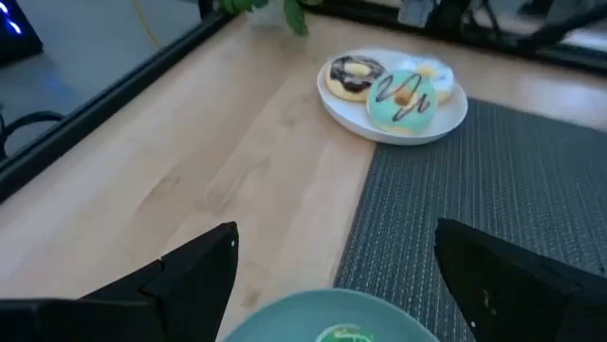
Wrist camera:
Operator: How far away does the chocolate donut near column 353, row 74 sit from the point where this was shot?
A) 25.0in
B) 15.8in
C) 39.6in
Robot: B
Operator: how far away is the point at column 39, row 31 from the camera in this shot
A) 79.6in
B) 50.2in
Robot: A
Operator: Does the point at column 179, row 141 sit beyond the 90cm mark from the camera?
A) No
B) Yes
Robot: A
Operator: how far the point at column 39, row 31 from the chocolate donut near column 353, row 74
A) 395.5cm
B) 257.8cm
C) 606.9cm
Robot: B
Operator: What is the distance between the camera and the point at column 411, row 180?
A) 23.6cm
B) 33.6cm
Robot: B
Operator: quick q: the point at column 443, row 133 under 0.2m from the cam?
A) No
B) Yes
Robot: A
